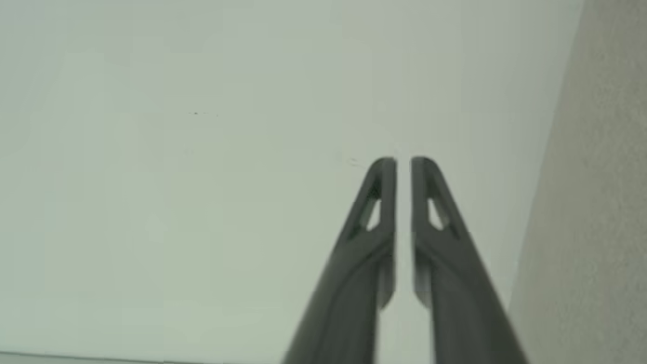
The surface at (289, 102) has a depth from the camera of 577 millimetres.
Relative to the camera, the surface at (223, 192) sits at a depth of 667 millimetres.
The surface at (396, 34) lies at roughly 507 millimetres from the camera.
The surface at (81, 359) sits 906 millimetres from the camera.
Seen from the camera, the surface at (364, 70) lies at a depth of 537 millimetres.
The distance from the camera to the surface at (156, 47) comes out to 563 millimetres.
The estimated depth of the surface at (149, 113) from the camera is 614 millimetres.
